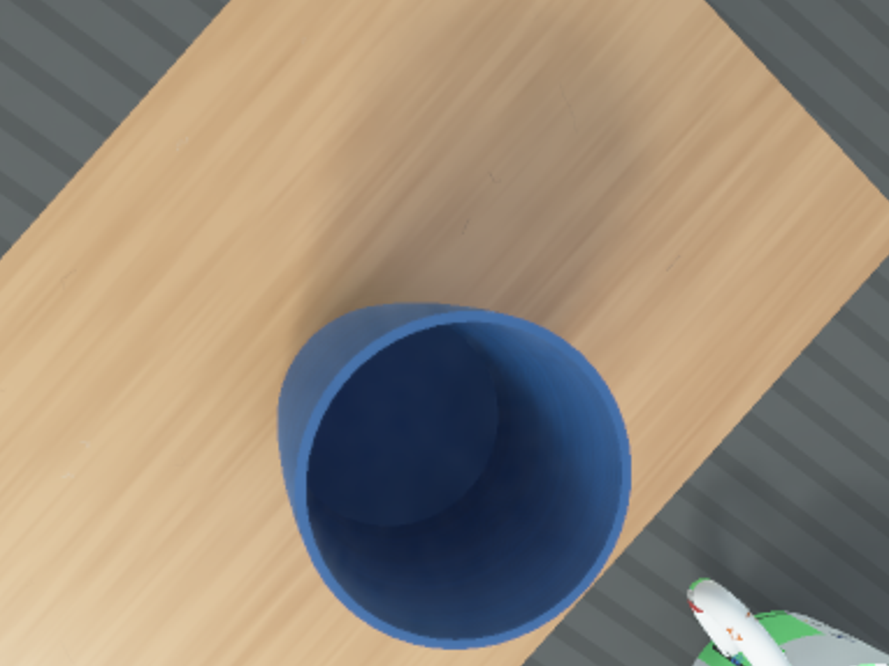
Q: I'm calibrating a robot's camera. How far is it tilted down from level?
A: ~76°.
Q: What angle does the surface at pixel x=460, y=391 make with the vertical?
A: ~90°.
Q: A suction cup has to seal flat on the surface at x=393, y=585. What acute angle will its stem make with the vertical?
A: ~87°.
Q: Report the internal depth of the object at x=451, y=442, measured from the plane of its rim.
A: ~3.8 inches.
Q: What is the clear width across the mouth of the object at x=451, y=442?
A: ~3.1 inches.
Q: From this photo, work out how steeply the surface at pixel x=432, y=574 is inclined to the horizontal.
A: ~87°.
